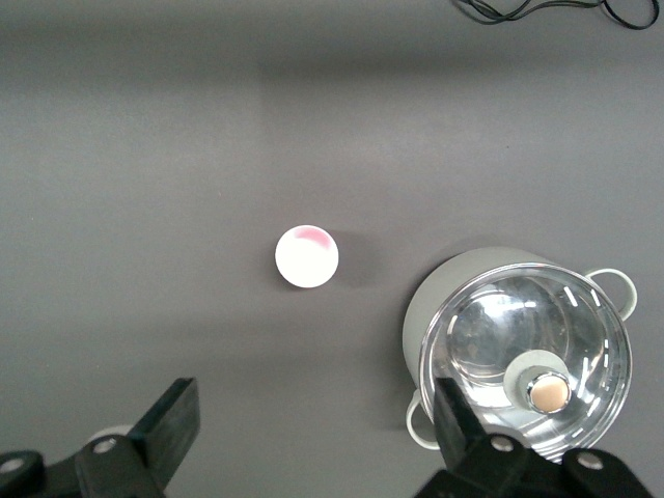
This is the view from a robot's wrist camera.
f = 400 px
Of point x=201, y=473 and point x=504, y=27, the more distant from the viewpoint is point x=201, y=473.
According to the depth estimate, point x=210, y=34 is 21.3 in from the camera.
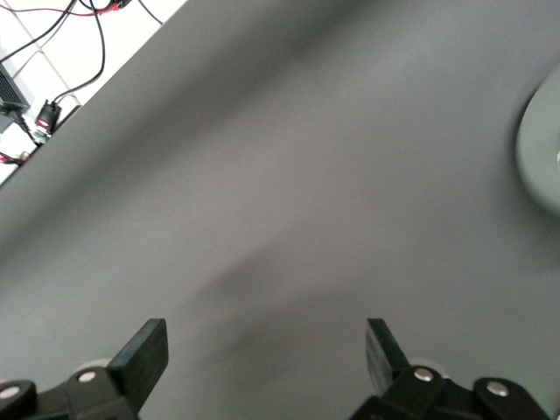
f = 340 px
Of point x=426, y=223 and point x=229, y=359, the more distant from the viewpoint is point x=229, y=359.
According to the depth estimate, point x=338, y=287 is 24.5 in from the camera.
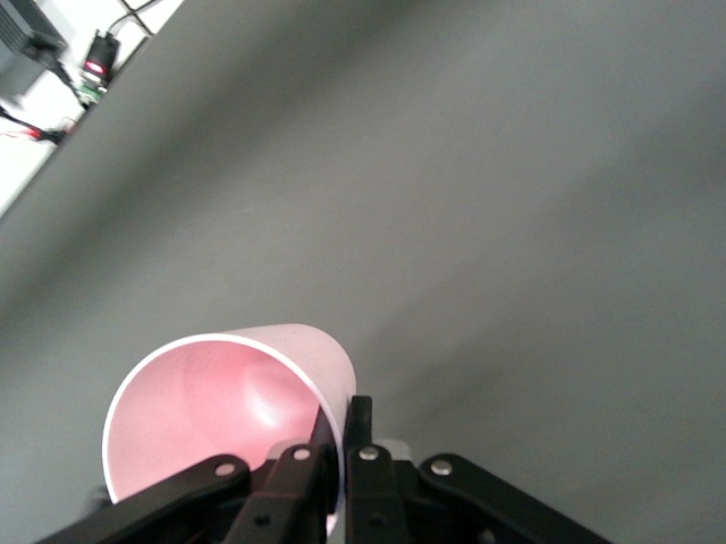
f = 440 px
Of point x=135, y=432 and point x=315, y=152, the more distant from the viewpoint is point x=315, y=152.
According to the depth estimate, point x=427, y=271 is 22.7 in from the camera.
